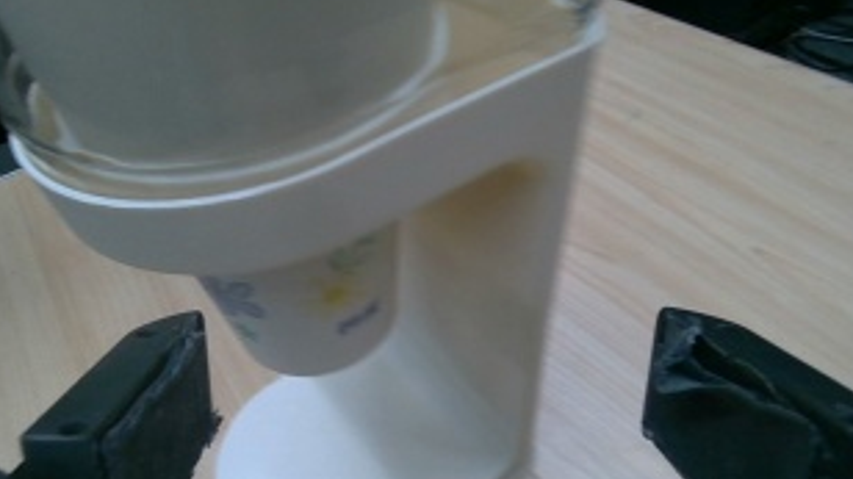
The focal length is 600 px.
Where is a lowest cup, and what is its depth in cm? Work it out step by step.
Pixel: (325, 305)
Opposite edges: (237, 332), (395, 290)
Span in pixels = sqrt((395 - 237)**2 + (332 - 290)**2) = 163 px
Actual span ~ 4.5 cm
Distance from the camera = focal length * actual span / span in pixels = 600 * 4.5 / 163 = 16.6 cm
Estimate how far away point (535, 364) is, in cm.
20.0
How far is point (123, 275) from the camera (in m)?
0.365
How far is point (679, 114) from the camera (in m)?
0.408
